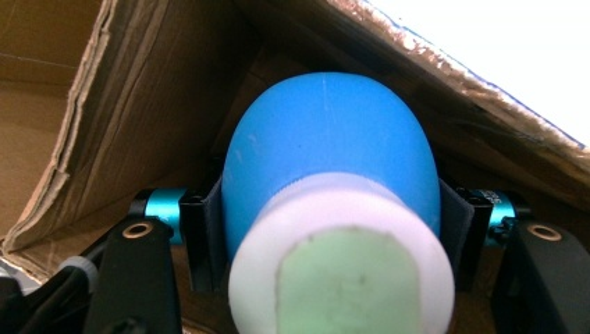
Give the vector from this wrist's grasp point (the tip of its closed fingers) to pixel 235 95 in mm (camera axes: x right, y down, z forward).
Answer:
(-52, -59, 103)

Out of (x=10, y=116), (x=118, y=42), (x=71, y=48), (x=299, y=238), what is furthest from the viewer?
(x=71, y=48)

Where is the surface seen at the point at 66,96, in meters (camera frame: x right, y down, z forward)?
(-0.138, -0.042, 0.180)

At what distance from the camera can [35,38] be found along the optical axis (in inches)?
6.46

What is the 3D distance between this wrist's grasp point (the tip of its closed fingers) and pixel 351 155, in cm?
4.0

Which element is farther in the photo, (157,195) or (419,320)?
(157,195)

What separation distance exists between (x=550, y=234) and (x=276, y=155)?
68 millimetres

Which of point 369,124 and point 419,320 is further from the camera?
point 369,124

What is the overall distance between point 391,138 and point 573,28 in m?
0.22

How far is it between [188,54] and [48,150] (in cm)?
7.1

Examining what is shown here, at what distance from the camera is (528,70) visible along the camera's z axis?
0.21m

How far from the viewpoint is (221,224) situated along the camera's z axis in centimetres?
8.8

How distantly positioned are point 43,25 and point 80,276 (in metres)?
0.17

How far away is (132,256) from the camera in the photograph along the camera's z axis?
2.45 inches

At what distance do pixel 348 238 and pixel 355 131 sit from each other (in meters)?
0.03

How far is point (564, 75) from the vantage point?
210mm

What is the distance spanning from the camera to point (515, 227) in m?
0.07

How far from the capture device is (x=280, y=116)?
85 mm

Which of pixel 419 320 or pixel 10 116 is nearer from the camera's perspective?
pixel 419 320

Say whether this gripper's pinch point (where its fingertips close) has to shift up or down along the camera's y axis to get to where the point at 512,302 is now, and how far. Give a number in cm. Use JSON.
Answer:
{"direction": "down", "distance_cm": 2.4}

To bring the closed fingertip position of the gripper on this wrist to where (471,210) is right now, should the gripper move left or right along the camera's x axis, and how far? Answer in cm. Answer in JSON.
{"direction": "right", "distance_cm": 3.6}

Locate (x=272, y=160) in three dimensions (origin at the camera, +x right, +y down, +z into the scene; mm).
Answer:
(-6, -2, 79)

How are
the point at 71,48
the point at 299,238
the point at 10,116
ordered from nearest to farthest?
the point at 299,238 < the point at 10,116 < the point at 71,48

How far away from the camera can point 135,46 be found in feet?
0.28

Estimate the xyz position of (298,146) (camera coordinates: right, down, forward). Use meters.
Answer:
(0.001, -0.005, 0.078)

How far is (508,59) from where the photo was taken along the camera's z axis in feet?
0.68

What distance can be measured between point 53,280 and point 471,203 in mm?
99
